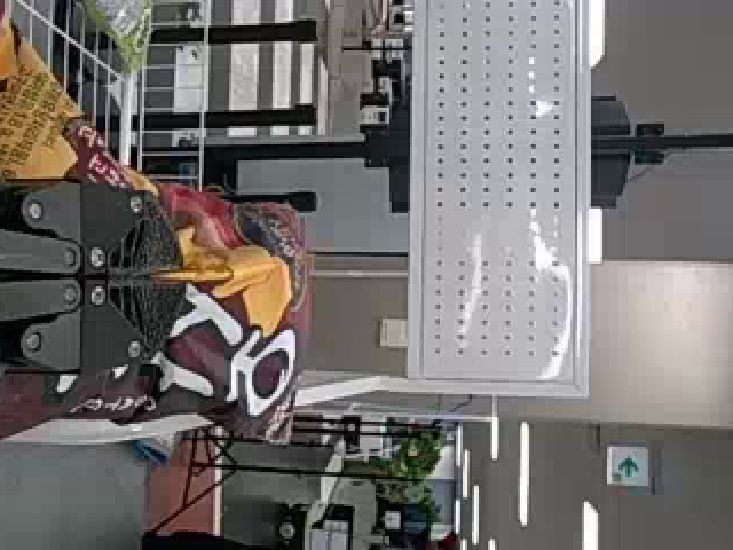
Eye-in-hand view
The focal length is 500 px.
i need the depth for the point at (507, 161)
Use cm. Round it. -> 55
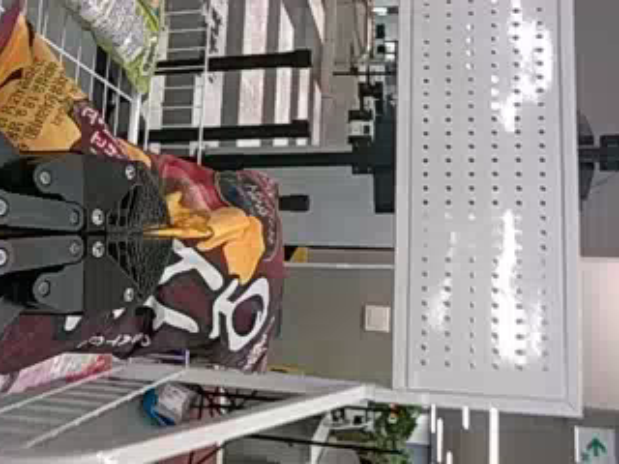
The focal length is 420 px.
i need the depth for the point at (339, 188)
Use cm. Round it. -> 224
